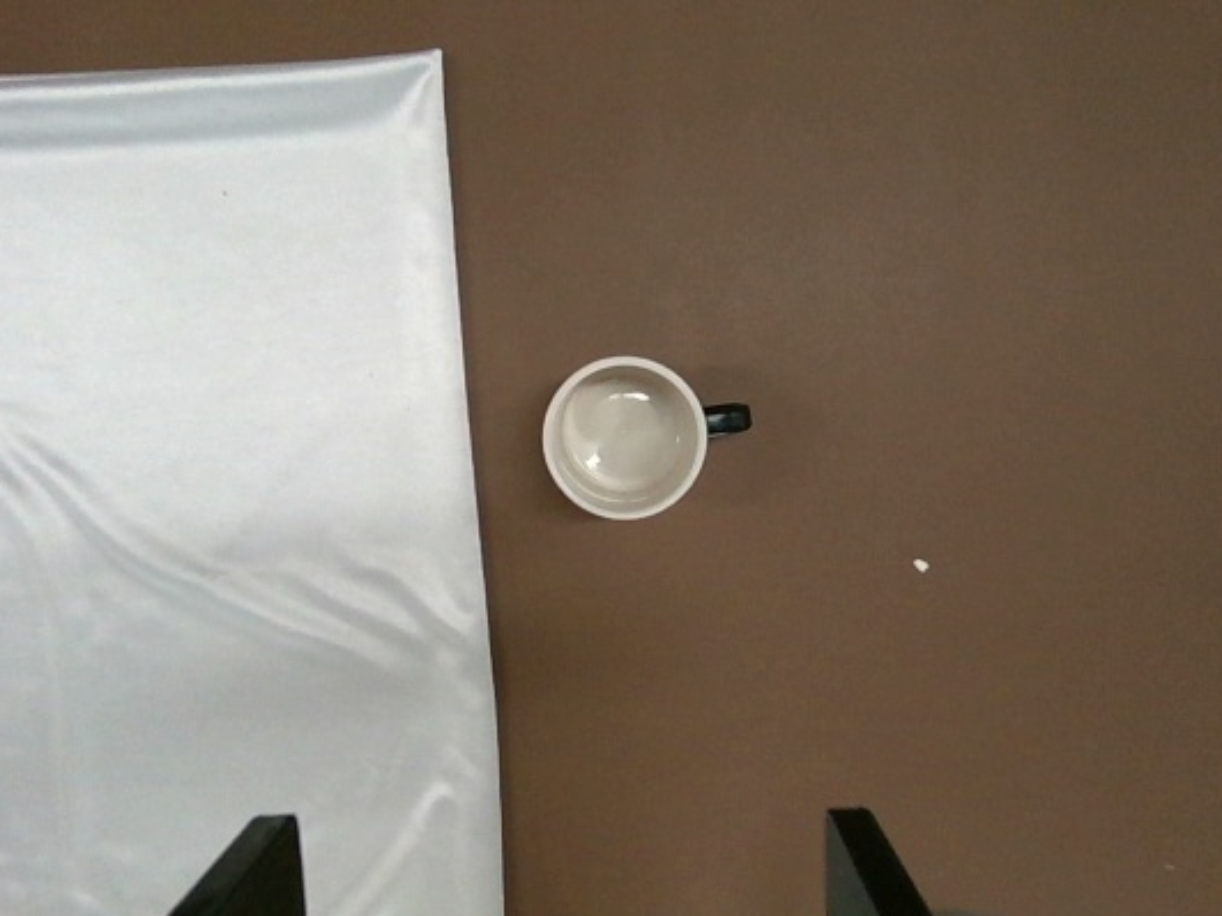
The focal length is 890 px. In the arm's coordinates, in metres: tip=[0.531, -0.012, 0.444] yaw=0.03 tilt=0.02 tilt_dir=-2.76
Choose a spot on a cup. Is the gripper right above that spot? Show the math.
Cup: pixel (627, 429)
Spot straight below the gripper: (613, 509)
Gap right in the image ≈ 0.010 m
Gap up in the image ≈ 0.054 m
Image right, in the arm's axes = (cos(yaw), sin(yaw)) = (cos(0.03), sin(0.03)) = (1.000, 0.030)
Image up, in the arm's axes = (-sin(yaw), cos(yaw)) = (-0.030, 1.000)
Move = gap right · image right + gap up · image up = 0.010 · (1.000, 0.030) + 0.054 · (-0.030, 1.000) = (0.008, 0.054) m
New position = tip + move = (0.531, -0.012) + (0.008, 0.054) = (0.539, 0.042) m
Length of the move = √(0.008² + 0.054²) = 0.055 m
Lined up (within 0.02 m)? 0.055 ≥ 0.02, so no
